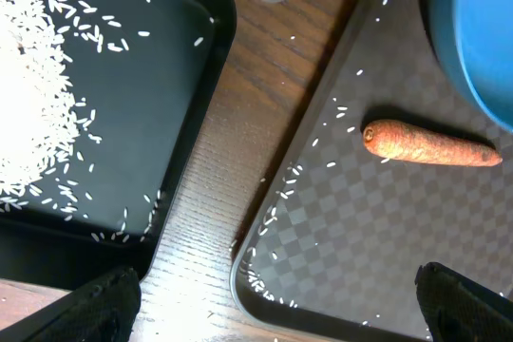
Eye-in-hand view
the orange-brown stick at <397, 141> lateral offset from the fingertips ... Right 81 millimeters.
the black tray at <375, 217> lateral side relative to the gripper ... Right.
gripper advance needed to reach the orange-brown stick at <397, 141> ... 121 millimeters.
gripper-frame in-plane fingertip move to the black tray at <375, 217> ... Right 81 millimeters / down 70 millimeters.
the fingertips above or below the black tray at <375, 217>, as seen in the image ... Below.
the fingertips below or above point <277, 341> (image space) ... Above.
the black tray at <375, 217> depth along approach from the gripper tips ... 137 millimeters.
